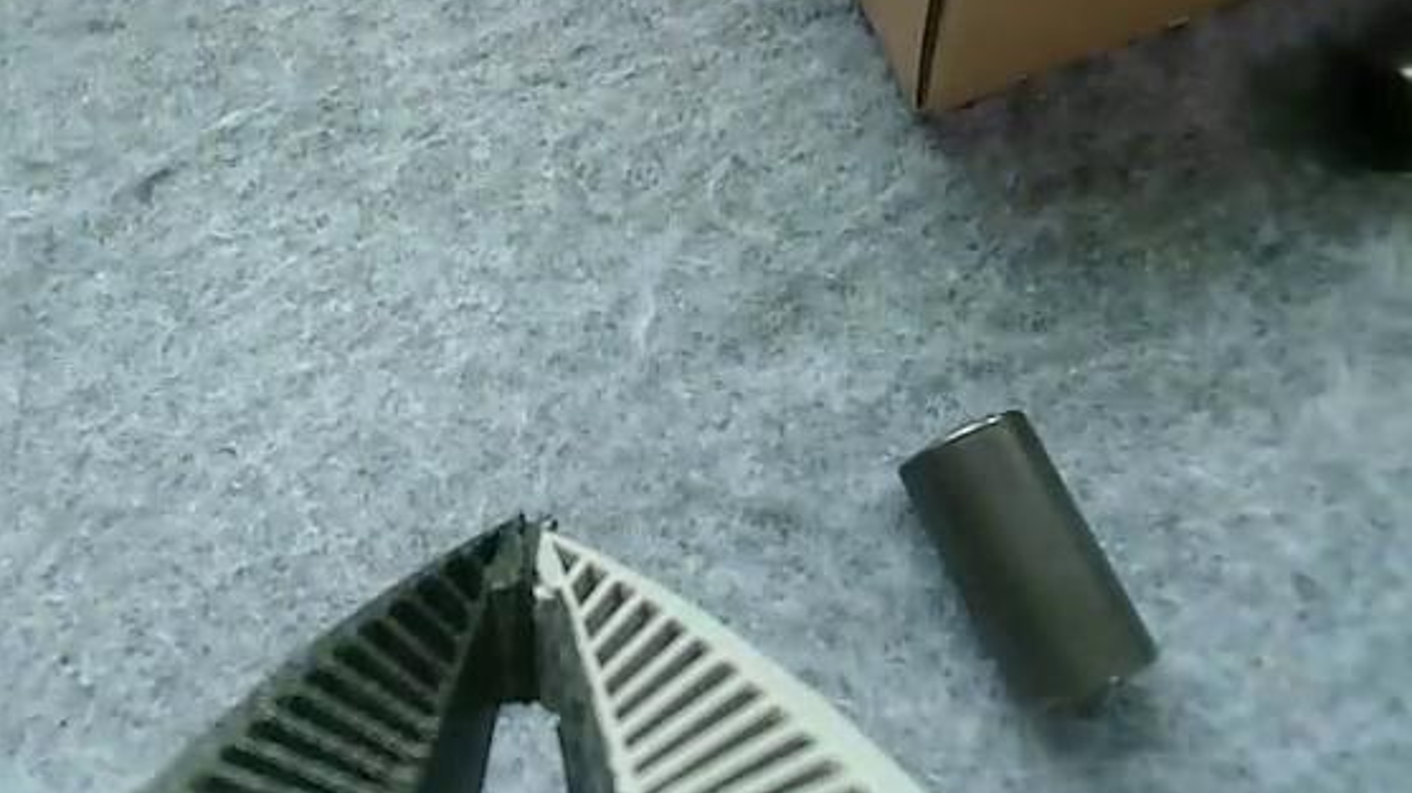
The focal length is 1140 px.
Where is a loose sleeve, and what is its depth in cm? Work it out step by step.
Position in the image: (1030, 556)
Edges: (950, 435), (1099, 695)
Size in pixels = sqrt((1099 - 950)**2 + (695 - 435)**2) = 300 px
True size ~ 3.4 cm
Distance from the camera = focal length * true size / size in pixels = 1140 * 3.4 / 300 = 12.9 cm
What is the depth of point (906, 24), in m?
0.155
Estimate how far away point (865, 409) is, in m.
0.161
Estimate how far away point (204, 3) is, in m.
0.204
